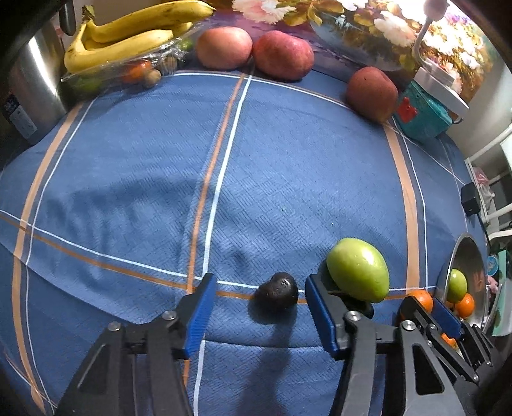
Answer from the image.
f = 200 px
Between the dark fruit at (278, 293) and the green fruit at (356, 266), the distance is 53 mm.
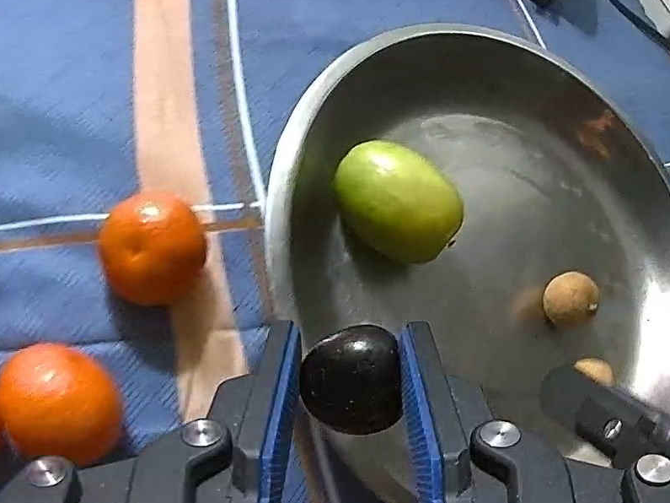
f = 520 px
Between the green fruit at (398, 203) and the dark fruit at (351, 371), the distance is 78 mm.
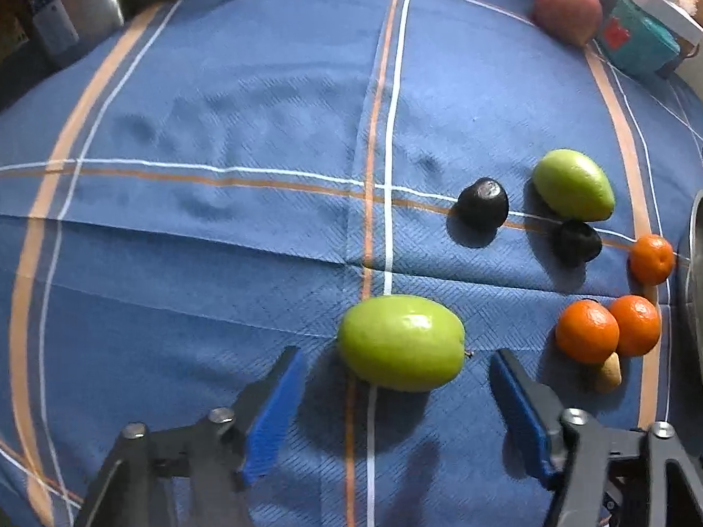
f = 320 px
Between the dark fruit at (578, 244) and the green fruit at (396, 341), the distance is 120 mm.
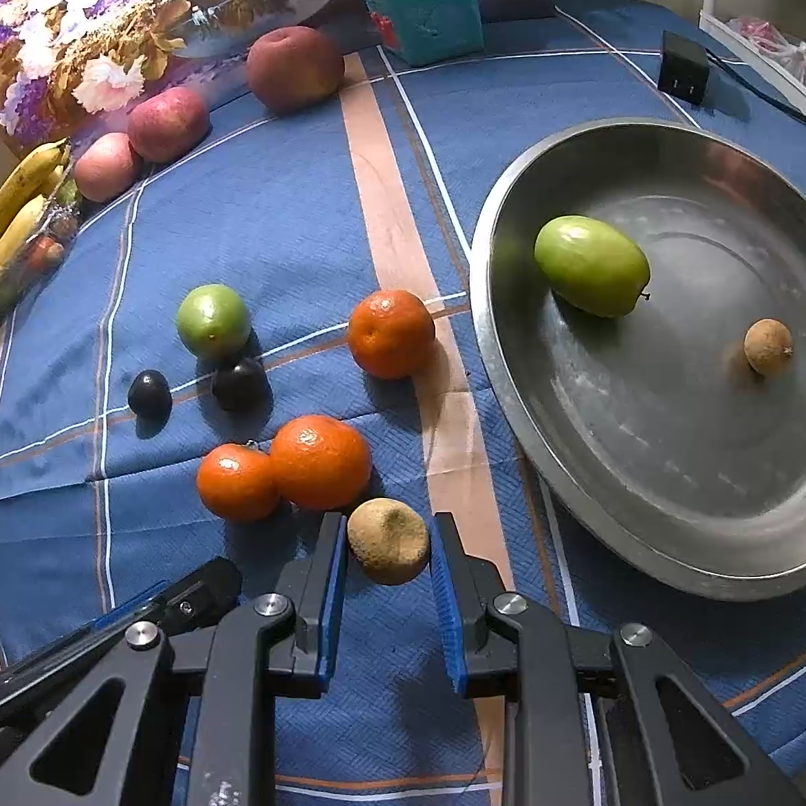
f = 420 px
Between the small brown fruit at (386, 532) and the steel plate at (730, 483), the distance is 147 mm.
